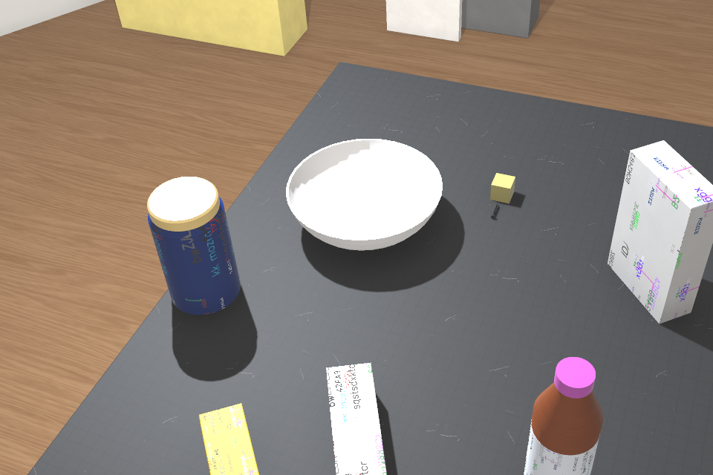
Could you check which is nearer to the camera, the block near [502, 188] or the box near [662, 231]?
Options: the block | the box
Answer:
the box
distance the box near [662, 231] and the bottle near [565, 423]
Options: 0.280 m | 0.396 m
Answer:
0.280 m
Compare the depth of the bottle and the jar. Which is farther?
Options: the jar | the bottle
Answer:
the jar
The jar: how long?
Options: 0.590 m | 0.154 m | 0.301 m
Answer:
0.154 m
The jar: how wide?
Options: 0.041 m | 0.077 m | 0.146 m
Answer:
0.077 m
